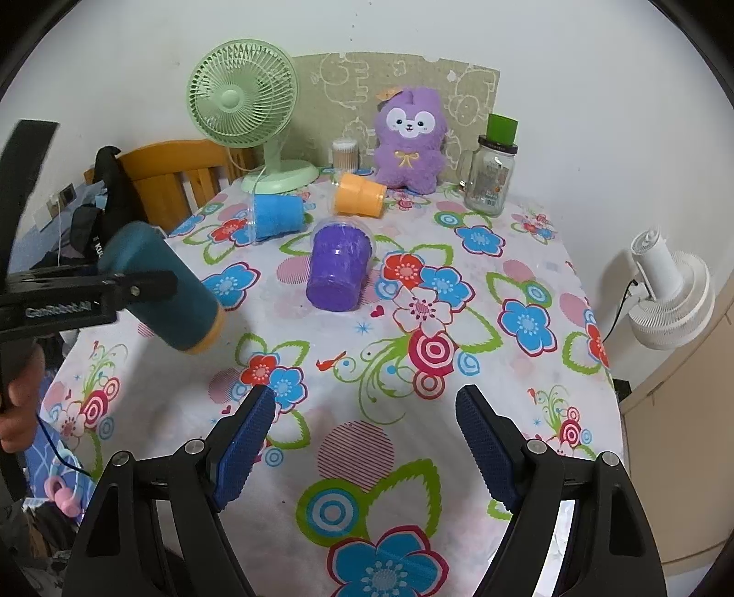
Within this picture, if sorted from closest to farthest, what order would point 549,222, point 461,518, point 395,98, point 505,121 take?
point 461,518 < point 505,121 < point 395,98 < point 549,222

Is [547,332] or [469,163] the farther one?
[469,163]

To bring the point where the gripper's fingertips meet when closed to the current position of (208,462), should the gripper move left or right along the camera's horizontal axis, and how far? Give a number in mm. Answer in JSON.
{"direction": "left", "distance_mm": 47}

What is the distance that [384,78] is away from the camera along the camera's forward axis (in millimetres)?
431

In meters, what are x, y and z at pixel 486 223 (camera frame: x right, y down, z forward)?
(0.214, -0.159, 0.445)

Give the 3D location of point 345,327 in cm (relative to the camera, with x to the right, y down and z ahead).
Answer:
(-2.0, 1.3, 28.7)

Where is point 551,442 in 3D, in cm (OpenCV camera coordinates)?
(17.1, 11.7, 19.8)

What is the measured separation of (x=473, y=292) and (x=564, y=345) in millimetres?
131

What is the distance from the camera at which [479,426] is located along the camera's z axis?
0.089 m

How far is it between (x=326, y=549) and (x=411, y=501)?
73 mm

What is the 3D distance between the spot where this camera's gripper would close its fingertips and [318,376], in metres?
0.128

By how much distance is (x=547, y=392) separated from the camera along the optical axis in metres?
0.232

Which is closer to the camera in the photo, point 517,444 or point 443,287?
point 517,444

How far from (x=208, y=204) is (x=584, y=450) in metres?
0.720

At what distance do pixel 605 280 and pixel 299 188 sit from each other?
0.859 m

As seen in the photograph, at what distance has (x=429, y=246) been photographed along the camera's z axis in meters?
0.386

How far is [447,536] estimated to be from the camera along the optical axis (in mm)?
155

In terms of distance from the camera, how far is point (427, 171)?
1.558 feet

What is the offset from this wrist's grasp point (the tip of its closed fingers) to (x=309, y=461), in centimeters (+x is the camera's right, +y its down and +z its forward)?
(-4.5, 7.8, 6.7)

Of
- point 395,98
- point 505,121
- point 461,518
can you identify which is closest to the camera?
point 461,518

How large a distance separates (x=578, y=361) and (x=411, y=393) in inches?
8.19

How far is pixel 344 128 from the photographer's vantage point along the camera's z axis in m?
0.535

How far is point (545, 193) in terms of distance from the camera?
20.27 inches

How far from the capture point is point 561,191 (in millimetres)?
497

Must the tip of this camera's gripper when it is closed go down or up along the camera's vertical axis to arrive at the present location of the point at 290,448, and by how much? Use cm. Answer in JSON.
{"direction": "down", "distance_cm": 7.1}

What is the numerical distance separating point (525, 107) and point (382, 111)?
0.302 m

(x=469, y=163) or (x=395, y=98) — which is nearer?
(x=395, y=98)
